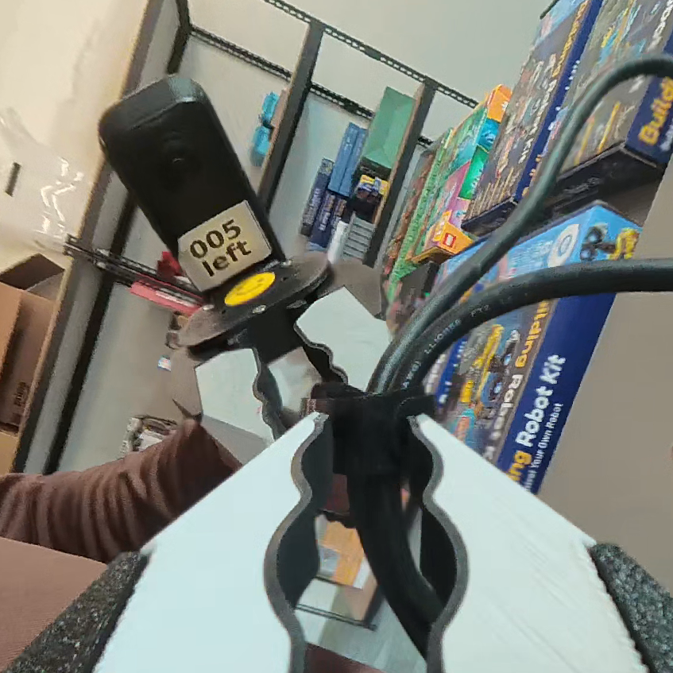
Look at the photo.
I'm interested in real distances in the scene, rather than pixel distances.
Distance (the spot at pixel x=306, y=557, the spot at pixel x=485, y=444) = 55 cm
the spot at pixel x=306, y=557 z distance from camera = 10 cm
depth to the spot at pixel x=262, y=138 = 328 cm
less depth (the spot at pixel x=489, y=517 vs the spot at pixel x=485, y=444) = the spot at pixel x=489, y=517
line length the spot at pixel x=262, y=138 to the spot at pixel x=489, y=517 = 331 cm
